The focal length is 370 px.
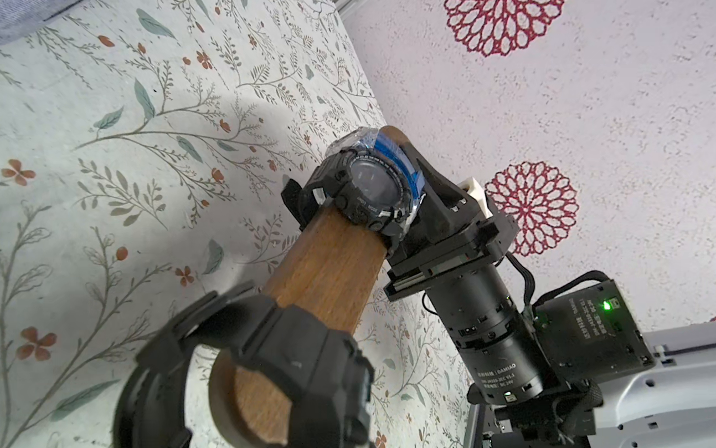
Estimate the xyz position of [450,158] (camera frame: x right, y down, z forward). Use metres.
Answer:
(0.189, -0.125, 0.814)

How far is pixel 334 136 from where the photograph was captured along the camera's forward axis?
46.4cm

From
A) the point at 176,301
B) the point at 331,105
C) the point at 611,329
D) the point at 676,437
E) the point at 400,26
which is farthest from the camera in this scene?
the point at 400,26

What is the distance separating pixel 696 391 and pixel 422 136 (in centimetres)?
62.8

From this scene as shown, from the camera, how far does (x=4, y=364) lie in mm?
125

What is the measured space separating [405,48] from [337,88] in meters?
0.31

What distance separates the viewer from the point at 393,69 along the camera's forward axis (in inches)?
32.44

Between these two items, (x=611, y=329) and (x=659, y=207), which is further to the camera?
(x=659, y=207)

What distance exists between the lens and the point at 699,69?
651 mm

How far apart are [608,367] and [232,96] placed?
0.34m

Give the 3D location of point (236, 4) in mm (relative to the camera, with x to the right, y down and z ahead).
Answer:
(-124, -206, 381)

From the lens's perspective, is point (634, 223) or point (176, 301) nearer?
point (176, 301)

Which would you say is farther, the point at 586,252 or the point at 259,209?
the point at 586,252

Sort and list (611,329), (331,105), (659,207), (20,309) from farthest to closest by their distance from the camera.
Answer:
(659,207)
(331,105)
(611,329)
(20,309)

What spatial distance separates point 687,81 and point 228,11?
71.2 centimetres

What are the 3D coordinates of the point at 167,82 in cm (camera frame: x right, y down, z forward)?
(-13.2, -9.0, 25.2)

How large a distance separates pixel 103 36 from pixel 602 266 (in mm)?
818

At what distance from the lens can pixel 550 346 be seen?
0.28 metres

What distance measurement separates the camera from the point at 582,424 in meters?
0.27

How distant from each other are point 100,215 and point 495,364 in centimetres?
27.4

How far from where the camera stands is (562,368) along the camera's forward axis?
273 mm

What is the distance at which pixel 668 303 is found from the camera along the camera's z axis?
70.3 cm

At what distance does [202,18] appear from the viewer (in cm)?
31.8
